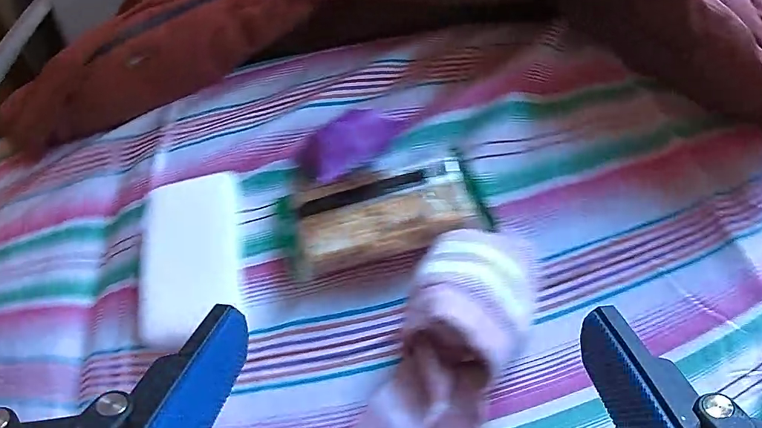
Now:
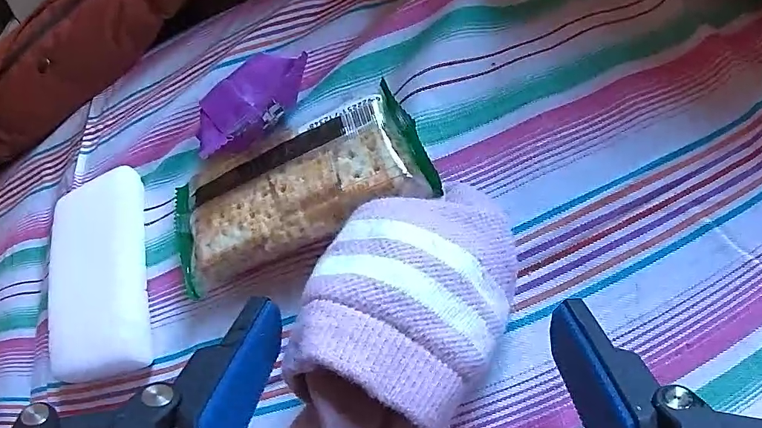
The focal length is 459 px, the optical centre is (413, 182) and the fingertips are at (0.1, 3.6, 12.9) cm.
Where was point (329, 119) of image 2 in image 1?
[417, 169]
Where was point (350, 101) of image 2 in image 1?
[431, 158]
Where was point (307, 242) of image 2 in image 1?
[393, 254]
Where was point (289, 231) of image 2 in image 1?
[384, 244]
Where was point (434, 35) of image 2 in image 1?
[488, 118]
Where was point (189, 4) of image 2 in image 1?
[275, 43]
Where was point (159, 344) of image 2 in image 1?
[255, 319]
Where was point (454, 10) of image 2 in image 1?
[505, 102]
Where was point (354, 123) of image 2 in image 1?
[436, 175]
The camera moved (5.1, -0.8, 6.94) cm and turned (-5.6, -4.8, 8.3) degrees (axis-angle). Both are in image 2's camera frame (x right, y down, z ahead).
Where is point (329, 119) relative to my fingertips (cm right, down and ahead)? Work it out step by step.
In image 1: (417, 169)
Lens distortion: small
Corrected for the turn = (417, 169) rotated by (5.6, 4.8, -8.3) degrees = (450, 121)
Shift in x = 450 - 329 = 121 px
Pixels from centre = 450 - 413 = 37 px
Depth = (focal length * move right - pixels from centre * move ahead) / shift = (459 * 5.1 - 37 * 6.94) / 121 = (2340.9 - 256.78) / 121 = 2084.12 / 121 = 17.2 cm
Right of the camera = (x - centre x) * depth / focal length = (329 - 413) * 17.2 / 459 = -3.1 cm
Down from the camera = (y - centre y) * depth / focal length = (119 - 182) * 17.2 / 459 = -2.4 cm
Offset = (right, down, depth) - fingertips = (-3.1, -2.4, 17.2) - (0.1, 3.6, 12.9) = (-3.2, -6.0, 4.3) cm
Between the fingers? no
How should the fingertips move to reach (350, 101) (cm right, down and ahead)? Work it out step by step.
In image 1: (431, 158)
Lens distortion: small
Corrected for the turn = (431, 158) rotated by (5.6, 4.8, -8.3) degrees = (463, 107)
Shift in x = 463 - 350 = 113 px
Pixels from centre = 463 - 413 = 50 px
Depth = (focal length * move right - pixels from centre * move ahead) / shift = (459 * 5.1 - 50 * 6.94) / 113 = (2340.9 - 347) / 113 = 1993.9 / 113 = 17.6 cm
Right of the camera = (x - centre x) * depth / focal length = (350 - 413) * 17.6 / 459 = -2.4 cm
Down from the camera = (y - centre y) * depth / focal length = (101 - 182) * 17.6 / 459 = -3.1 cm
Offset = (right, down, depth) - fingertips = (-2.4, -3.1, 17.6) - (0.1, 3.6, 12.9) = (-2.5, -6.7, 4.7) cm
Between the fingers? no
